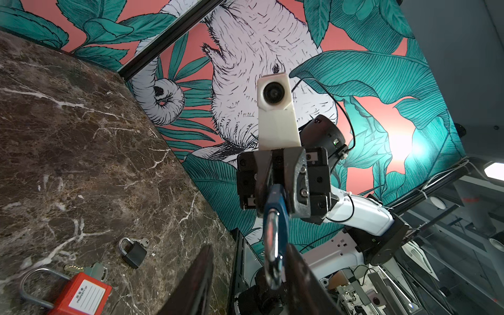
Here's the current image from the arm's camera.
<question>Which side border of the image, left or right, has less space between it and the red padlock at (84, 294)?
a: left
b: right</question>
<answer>a</answer>
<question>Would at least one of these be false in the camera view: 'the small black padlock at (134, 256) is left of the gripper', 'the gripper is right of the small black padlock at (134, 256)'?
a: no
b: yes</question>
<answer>a</answer>
